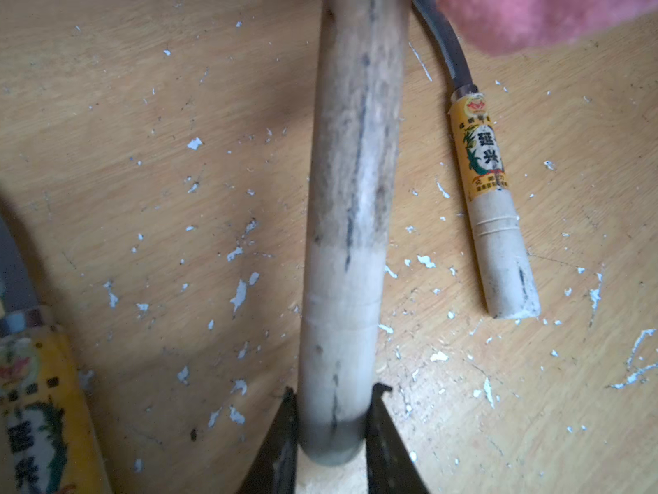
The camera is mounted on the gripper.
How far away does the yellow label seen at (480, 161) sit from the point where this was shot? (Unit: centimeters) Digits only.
16.2
